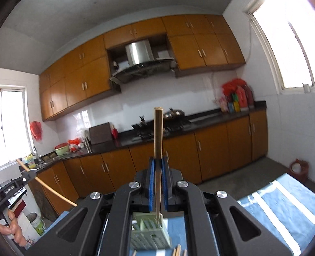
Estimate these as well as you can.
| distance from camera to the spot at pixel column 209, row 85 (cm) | 183 |
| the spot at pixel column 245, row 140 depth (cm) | 134 |
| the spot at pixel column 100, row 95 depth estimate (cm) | 167 |
